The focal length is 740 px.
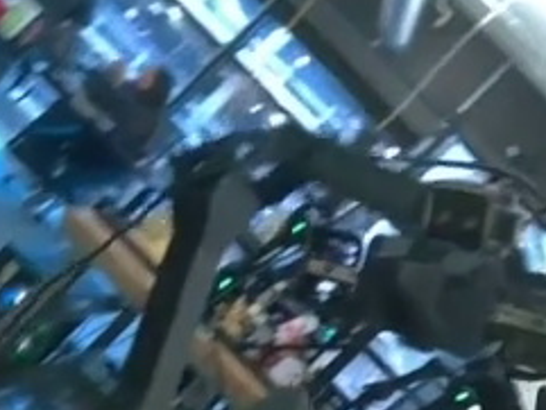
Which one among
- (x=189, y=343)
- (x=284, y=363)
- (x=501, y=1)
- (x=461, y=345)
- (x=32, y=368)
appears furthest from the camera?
(x=501, y=1)

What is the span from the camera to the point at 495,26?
4.61 m

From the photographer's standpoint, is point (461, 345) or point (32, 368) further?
point (32, 368)

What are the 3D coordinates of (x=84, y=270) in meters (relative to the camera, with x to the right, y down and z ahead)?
(-0.485, 0.177, 1.996)

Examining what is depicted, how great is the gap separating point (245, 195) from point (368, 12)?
415.3 centimetres

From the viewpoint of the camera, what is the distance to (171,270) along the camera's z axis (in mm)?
654

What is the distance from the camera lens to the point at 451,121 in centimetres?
460.5

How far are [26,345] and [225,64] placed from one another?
2.40 metres

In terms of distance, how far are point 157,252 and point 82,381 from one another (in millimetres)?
951

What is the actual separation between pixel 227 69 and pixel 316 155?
399.7cm

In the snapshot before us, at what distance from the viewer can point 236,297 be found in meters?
2.21

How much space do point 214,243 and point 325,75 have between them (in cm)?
403.4

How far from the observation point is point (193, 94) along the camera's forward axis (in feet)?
14.90

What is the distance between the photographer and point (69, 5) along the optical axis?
14.913 feet

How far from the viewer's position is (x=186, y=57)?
4563mm

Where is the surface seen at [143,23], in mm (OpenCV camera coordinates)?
(-735, -1050, 4572)

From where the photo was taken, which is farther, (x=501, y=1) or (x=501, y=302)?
(x=501, y=1)

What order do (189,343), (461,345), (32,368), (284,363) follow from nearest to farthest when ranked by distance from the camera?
(461,345) < (189,343) < (284,363) < (32,368)

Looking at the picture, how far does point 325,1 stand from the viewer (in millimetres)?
4629

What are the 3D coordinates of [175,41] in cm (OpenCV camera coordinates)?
(-55.4, -95.1, 457.0)

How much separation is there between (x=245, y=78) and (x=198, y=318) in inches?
157.33

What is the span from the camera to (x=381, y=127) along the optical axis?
4.57 meters
